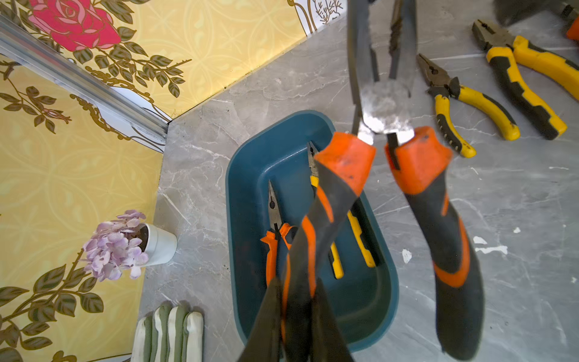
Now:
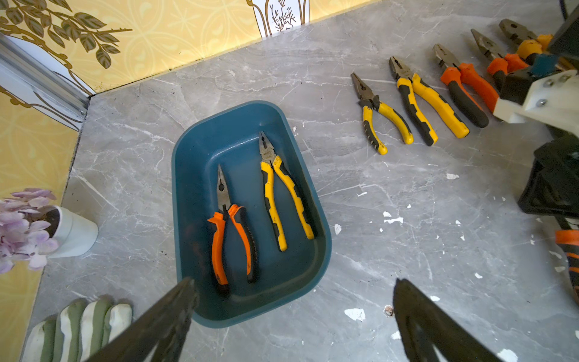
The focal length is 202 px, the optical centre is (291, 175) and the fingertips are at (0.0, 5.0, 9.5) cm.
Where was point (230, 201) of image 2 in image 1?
[282, 220]
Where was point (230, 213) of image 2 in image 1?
[282, 233]
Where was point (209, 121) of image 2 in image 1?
[257, 138]
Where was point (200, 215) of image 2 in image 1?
[253, 233]
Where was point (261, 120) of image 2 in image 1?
[308, 129]
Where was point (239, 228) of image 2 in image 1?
[291, 249]
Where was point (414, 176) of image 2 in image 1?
[524, 185]
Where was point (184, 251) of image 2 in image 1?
[239, 270]
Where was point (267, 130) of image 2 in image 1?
[315, 139]
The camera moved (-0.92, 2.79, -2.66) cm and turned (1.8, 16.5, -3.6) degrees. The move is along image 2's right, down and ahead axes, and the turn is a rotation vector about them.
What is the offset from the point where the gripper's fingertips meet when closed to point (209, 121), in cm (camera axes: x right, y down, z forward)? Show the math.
Match in image 1: (257, 138)
Lens distortion: small
With the camera's turn undone = (257, 138) rotated by (-1.8, -16.5, 3.6) degrees = (195, 137)
Shift in y = 137 - 121 = 16 px
Pixels from centre = 137 - 175 = -38 px
Depth = (focal length * move down - pixels from centre * move ahead) / shift = (202 * 2.79 - (-38) * (-2.66)) / 16 = (563.58 - 101.08) / 16 = 462.5 / 16 = 28.9 cm
Right of the camera: about -11.7 cm
Down from the camera: about -7.1 cm
Offset = (right, down, depth) - fingertips = (-11.7, -7.1, 28.9) - (0.0, 5.0, 9.5) = (-11.7, -12.1, 19.4) cm
Between the fingers? no
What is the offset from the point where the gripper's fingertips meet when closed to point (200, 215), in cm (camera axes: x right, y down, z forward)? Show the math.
Match in image 1: (253, 233)
Lens distortion: small
With the camera's turn undone = (253, 233) rotated by (-1.8, -16.5, 3.6) degrees = (182, 242)
Shift in y = 242 - 215 = 27 px
Pixels from centre = 242 - 175 = 67 px
Depth = (focal length * move down - pixels from centre * move ahead) / shift = (202 * 2.79 - 67 * (-2.66)) / 27 = (563.58 - (-178.22)) / 27 = 741.8 / 27 = 27.5 cm
Right of the camera: about -12.4 cm
Down from the camera: about 5.2 cm
Offset = (right, down, depth) - fingertips = (-12.4, 5.2, 27.5) - (0.0, 5.0, 9.5) = (-12.4, 0.2, 18.0) cm
Between the fingers? no
